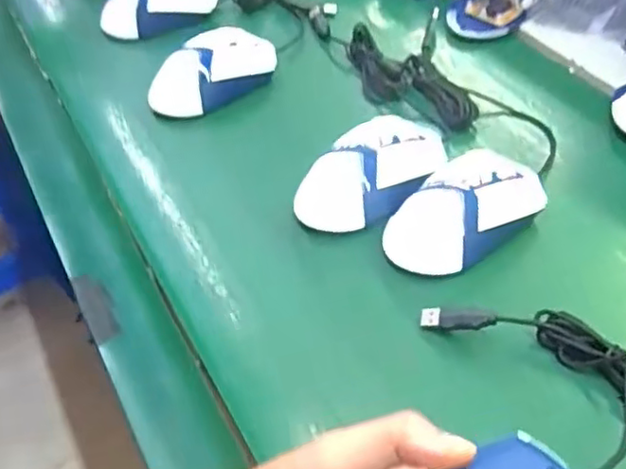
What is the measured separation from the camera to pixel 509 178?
1.525 ft

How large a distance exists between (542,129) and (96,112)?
426 millimetres

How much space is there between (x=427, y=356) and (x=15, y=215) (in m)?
1.12

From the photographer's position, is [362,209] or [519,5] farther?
[519,5]

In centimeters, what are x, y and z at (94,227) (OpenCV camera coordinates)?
(-18.0, -0.6, 53.3)

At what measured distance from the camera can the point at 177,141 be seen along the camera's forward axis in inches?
23.23

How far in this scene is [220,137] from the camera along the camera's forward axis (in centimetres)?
58.9

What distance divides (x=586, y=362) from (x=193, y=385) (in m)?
0.24

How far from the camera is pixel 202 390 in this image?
402 mm

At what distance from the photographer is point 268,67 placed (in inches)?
24.26

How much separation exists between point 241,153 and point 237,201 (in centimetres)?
5.5

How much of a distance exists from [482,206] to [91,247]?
30.2 cm

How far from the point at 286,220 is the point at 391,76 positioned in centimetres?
19.2

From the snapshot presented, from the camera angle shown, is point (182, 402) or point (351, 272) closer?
point (182, 402)

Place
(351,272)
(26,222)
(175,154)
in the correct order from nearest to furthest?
(351,272), (175,154), (26,222)

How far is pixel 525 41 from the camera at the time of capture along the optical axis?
635 mm

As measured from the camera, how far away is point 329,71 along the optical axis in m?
0.64

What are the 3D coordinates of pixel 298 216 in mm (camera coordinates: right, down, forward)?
(-11, -14, 480)

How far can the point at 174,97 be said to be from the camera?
23.40 inches

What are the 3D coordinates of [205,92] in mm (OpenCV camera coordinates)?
(-98, -130, 593)

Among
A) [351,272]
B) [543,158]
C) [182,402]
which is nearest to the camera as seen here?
[182,402]

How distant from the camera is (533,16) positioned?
66.3 centimetres

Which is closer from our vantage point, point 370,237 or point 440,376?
point 440,376
